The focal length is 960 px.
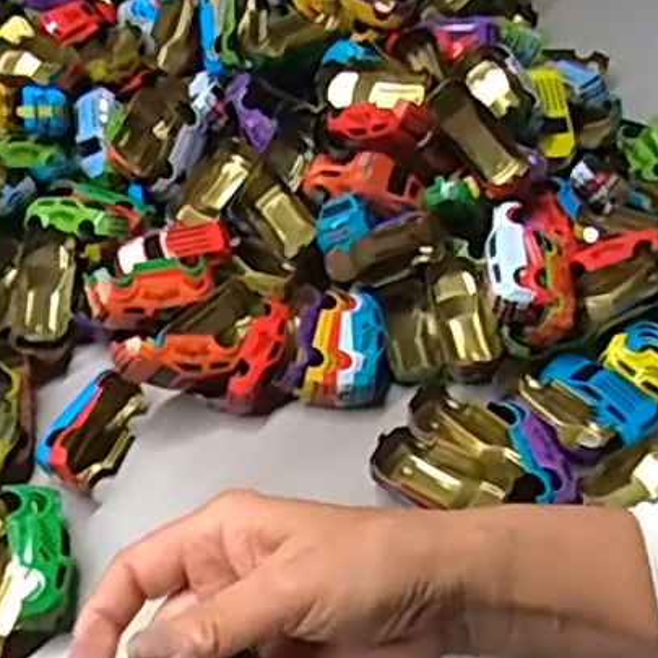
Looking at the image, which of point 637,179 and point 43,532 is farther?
point 637,179

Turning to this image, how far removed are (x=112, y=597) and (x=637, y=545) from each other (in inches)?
7.58

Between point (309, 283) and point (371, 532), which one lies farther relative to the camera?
point (309, 283)

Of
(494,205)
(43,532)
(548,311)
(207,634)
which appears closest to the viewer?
(207,634)

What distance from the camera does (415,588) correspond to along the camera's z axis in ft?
1.076

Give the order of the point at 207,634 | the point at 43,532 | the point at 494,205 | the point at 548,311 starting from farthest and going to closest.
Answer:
the point at 494,205 > the point at 548,311 > the point at 43,532 > the point at 207,634

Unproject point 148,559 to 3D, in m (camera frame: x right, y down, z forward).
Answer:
(-0.065, 0.084, 0.348)

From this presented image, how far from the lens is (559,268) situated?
0.500 m

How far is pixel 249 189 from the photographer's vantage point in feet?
1.813

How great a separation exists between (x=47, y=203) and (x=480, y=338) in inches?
9.82

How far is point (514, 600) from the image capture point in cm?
34.2

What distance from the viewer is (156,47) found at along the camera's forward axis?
640 millimetres

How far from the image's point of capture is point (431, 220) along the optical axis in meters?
0.512

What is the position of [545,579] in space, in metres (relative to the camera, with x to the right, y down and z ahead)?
(0.077, 0.090, 0.345)

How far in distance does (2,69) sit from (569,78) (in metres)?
0.358

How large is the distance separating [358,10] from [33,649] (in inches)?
16.52

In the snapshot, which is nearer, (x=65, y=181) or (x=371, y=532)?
(x=371, y=532)

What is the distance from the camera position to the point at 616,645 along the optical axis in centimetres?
35.2

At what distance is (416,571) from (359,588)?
0.86 inches

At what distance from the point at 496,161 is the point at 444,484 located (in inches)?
7.84

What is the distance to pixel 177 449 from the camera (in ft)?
1.570

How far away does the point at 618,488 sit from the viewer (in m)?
0.459

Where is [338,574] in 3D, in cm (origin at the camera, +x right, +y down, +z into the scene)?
(0.3, 8.1, 31.9)
